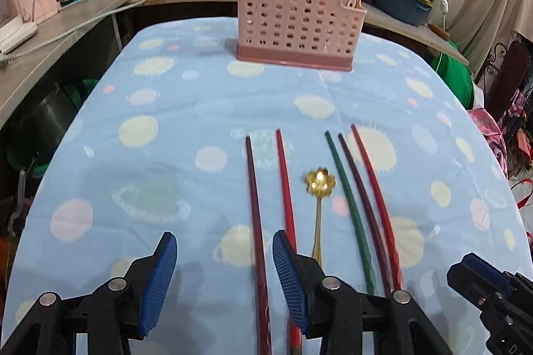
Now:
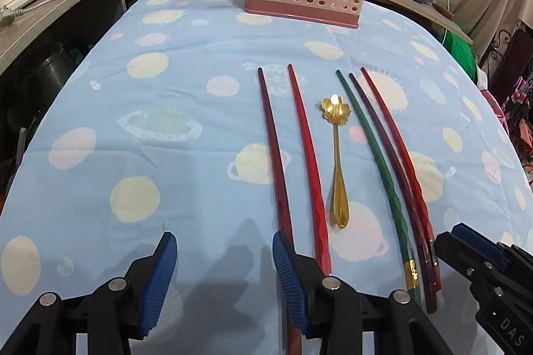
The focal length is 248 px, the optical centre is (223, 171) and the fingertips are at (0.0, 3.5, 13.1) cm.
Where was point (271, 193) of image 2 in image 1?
[252, 274]
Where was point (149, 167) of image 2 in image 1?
[143, 249]
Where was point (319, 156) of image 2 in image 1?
[300, 236]
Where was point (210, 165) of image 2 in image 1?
[197, 247]
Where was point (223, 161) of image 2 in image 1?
[209, 243]
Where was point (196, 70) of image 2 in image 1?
[185, 139]
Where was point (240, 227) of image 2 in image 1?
[223, 304]
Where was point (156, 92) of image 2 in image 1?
[147, 165]
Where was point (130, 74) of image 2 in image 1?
[122, 141]
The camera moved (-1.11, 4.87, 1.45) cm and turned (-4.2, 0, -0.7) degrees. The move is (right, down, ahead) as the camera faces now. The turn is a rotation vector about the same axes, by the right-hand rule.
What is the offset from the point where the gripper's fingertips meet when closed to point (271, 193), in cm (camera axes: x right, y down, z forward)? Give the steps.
In image 1: (252, 274)
Lens distortion: too large to triangulate
Depth ≈ 15.9 cm
Right of the camera = (x − centre x) × depth ÷ focal length = (271 − 223) × 15.9 ÷ 248 = 3.1 cm
Down from the camera = (y − centre y) × depth ÷ focal length = (193 − 171) × 15.9 ÷ 248 = 1.4 cm
Offset = (right, down, depth) − fingertips = (3.1, 1.4, 15.9) − (0.0, 3.5, 13.1) = (3.1, -2.1, 2.8) cm
Between the fingers? no
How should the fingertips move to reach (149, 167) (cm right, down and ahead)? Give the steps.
In image 1: (143, 249)
Lens distortion: too large to triangulate
Depth ≈ 17.0 cm
Right of the camera = (x − centre x) × depth ÷ focal length = (149 − 223) × 17.0 ÷ 248 = -5.1 cm
Down from the camera = (y − centre y) × depth ÷ focal length = (167 − 171) × 17.0 ÷ 248 = -0.3 cm
Offset = (right, down, depth) − fingertips = (-5.1, -0.3, 17.0) − (0.0, 3.5, 13.1) = (-5.1, -3.8, 3.9) cm
Between the fingers? no
